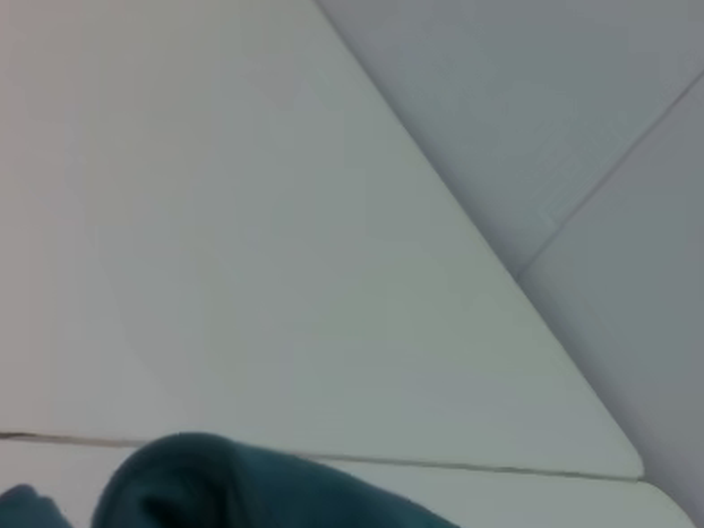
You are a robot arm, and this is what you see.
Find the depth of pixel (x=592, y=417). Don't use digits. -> Seventy-two centimetres.
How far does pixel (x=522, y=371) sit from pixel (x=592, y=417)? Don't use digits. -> Six centimetres.
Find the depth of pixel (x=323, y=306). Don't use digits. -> Fifty-nine centimetres.
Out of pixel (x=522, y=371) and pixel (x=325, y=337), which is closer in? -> Pixel (x=325, y=337).
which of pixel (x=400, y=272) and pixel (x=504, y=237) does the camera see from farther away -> Pixel (x=504, y=237).
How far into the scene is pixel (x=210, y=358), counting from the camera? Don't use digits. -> Forty-eight centimetres.
